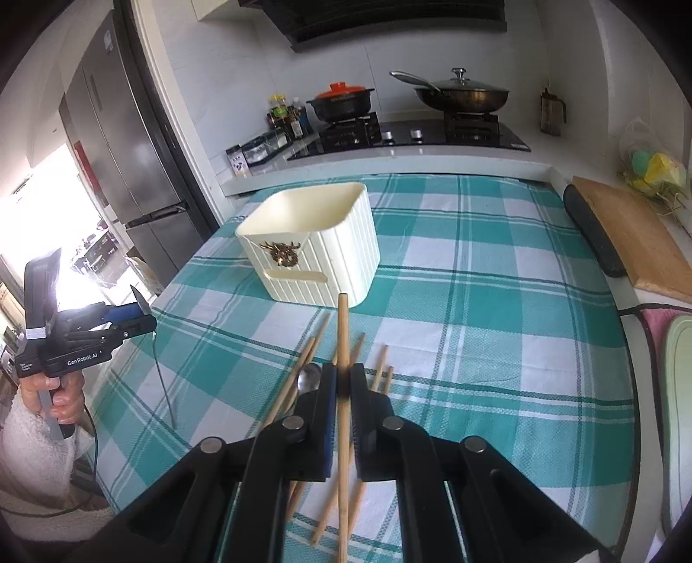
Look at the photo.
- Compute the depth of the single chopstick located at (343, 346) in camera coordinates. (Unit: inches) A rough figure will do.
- About 5 inches from the camera.
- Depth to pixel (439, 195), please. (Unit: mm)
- Looks like 516 millimeters.
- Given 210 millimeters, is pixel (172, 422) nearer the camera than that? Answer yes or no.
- no
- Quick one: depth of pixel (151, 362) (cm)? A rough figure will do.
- I'd say 38 centimeters.
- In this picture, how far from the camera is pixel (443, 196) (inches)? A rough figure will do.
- Looks like 20 inches.
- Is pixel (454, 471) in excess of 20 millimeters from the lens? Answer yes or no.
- yes
